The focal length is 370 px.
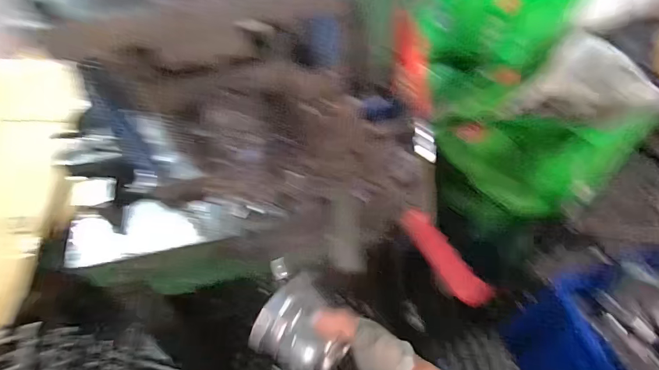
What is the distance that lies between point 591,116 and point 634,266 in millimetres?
371

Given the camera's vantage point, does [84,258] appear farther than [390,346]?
Yes

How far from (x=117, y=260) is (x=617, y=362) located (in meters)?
0.70

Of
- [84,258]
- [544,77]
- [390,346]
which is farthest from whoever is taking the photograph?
[544,77]

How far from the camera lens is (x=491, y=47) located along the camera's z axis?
1.01 m

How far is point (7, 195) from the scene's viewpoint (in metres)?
1.05

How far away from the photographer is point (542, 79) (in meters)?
0.90

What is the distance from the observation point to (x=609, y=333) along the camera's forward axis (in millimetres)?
541

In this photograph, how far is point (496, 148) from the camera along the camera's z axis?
0.79 m

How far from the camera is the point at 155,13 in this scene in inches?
13.31

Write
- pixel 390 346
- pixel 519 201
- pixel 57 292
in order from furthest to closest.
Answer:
pixel 57 292 → pixel 519 201 → pixel 390 346

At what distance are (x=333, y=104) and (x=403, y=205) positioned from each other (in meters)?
0.17

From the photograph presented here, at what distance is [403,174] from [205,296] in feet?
2.32

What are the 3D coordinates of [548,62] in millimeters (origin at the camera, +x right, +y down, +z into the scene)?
(519, -291, 885)

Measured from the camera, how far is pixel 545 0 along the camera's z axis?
88.4 centimetres

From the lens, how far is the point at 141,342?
0.80 m

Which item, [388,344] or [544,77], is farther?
[544,77]

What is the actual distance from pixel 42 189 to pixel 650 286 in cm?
142.2

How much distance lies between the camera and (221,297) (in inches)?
40.19

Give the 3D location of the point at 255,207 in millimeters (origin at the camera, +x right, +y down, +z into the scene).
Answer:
(-102, 32, 515)

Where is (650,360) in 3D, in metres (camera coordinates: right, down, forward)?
(0.434, 0.237, 0.504)

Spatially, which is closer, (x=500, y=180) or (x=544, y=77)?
(x=500, y=180)

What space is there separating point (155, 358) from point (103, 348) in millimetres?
222
